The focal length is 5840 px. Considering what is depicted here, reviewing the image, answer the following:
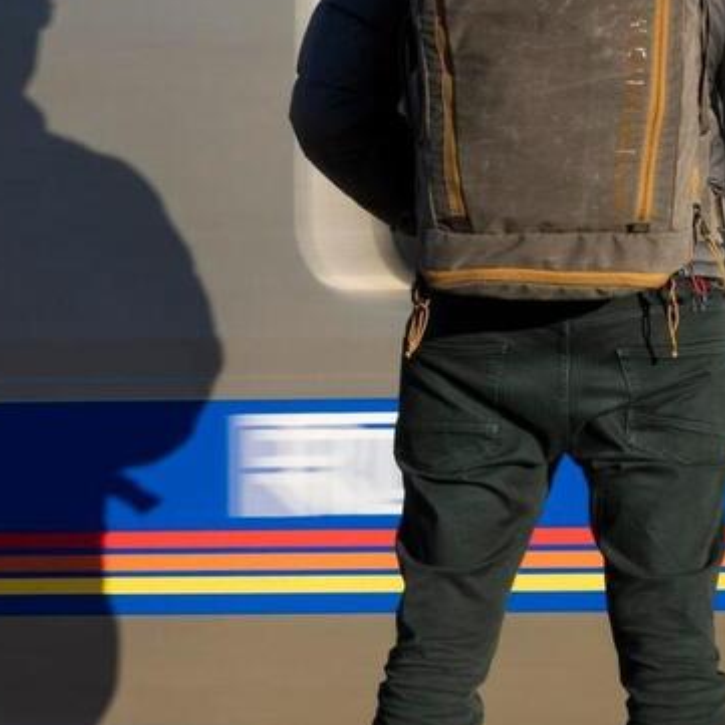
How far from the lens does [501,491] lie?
7223mm

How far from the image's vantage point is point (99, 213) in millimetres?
9327

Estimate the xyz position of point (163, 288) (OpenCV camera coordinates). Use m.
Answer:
(-0.32, -0.12, 9.28)

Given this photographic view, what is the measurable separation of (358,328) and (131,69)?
568 millimetres

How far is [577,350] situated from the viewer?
7.16 meters

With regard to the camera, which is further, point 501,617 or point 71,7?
point 71,7

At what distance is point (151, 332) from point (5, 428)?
0.92 ft

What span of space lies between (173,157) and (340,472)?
0.59 meters

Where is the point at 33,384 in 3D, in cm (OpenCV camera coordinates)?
(-52, 4, 929)

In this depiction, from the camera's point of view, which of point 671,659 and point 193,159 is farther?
point 193,159

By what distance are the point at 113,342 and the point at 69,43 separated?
0.49 metres

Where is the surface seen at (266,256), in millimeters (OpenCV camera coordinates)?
(-152, -168, 9240)

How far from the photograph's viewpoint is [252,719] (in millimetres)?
9200

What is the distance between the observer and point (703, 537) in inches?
285

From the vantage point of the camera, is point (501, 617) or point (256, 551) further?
point (256, 551)

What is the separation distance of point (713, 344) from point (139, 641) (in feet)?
7.16

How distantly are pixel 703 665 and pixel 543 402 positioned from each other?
1.26 ft

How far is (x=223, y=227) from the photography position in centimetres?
927

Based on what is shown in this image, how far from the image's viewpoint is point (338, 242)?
30.4ft

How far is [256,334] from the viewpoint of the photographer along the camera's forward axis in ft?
30.2

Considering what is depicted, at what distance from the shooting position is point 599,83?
6853mm
